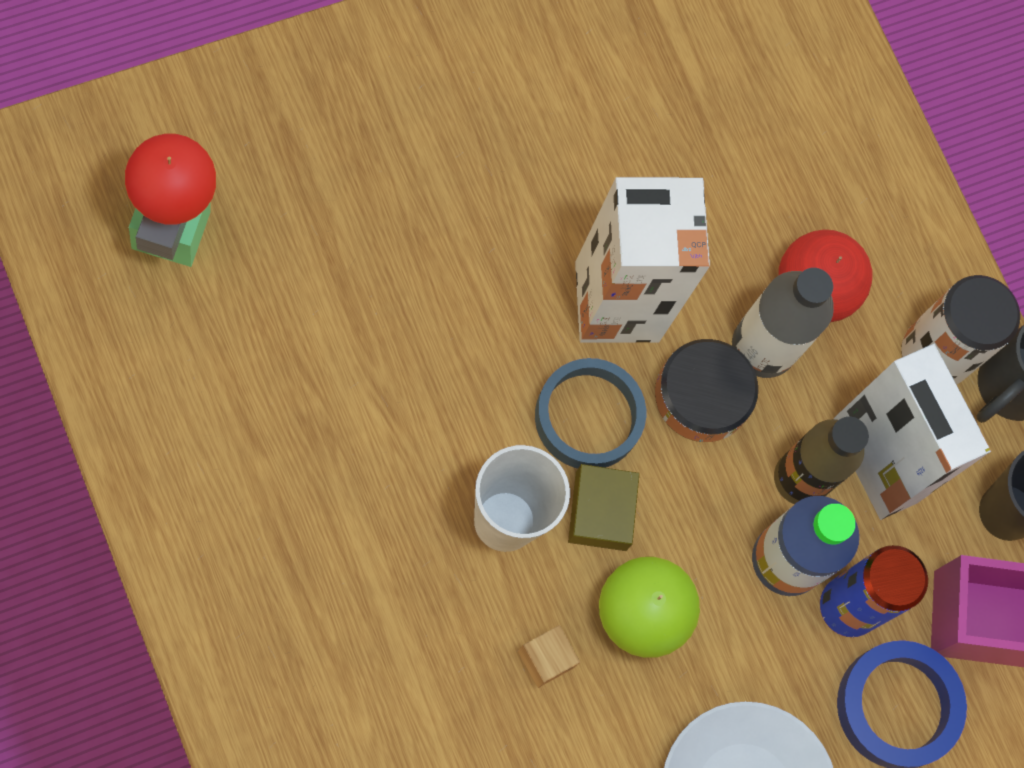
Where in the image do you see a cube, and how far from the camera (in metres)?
(548, 656), 1.666 metres

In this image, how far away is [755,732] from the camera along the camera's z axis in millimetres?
1697

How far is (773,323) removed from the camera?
5.535 feet

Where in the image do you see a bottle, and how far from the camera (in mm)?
(785, 321), 1679 mm

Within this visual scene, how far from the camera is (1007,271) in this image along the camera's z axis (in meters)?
2.647

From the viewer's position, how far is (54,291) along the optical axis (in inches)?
68.25

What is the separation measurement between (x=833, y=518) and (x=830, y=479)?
0.069m

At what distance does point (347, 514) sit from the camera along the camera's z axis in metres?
1.713

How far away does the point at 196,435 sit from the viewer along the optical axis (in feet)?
5.626

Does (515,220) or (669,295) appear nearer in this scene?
(669,295)

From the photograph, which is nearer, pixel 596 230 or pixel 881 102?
pixel 596 230

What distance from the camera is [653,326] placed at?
5.730ft

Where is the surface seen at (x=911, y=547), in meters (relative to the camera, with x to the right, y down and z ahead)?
(0.344, 0.141, 1.770)

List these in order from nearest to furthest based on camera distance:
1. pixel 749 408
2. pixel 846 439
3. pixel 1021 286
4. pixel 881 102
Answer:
pixel 846 439 → pixel 749 408 → pixel 881 102 → pixel 1021 286

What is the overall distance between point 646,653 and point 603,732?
0.080 metres

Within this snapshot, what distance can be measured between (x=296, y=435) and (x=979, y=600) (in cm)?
60.0

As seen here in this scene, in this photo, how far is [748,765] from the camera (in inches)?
66.69

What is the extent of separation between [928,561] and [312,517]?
0.529 meters

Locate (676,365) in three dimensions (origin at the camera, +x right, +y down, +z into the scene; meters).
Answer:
(0.140, -0.016, 1.751)
